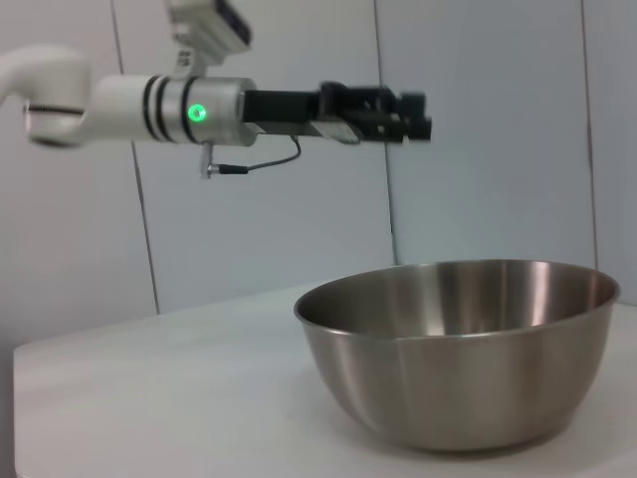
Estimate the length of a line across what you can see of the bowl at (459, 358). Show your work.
Real span ≈ 17.7 cm
Edges: (316, 364), (604, 348)
Apparent span = sqrt((604 - 316)^2 + (364 - 348)^2) = 288 px
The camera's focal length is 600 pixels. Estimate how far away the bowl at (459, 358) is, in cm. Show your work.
Depth = focal length * real span / apparent span = 600 * 17.7 / 288 = 36.9 cm
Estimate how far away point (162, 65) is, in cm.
84.5
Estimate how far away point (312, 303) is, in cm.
46.6
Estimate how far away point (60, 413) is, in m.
0.52
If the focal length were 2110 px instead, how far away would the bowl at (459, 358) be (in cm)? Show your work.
Depth = focal length * real span / apparent span = 2110 * 17.7 / 288 = 129.7 cm
